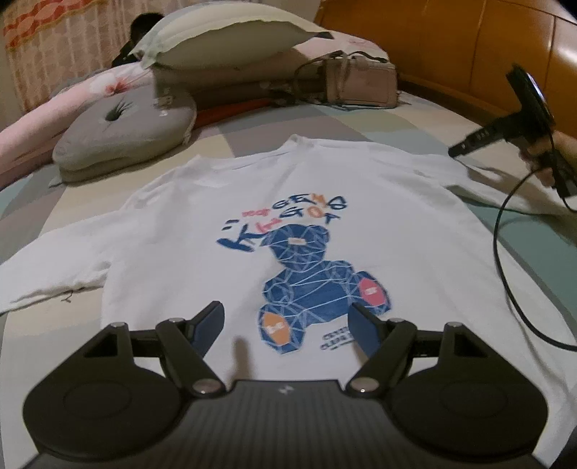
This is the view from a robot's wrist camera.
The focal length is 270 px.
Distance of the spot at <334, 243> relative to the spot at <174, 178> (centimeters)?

21.9 cm

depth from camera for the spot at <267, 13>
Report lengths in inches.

17.3 in

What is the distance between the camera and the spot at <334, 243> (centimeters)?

24.8 cm

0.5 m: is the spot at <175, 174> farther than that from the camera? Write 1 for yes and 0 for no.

0

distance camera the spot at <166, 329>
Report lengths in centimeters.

8.8 cm

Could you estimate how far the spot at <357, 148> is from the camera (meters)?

0.397 m

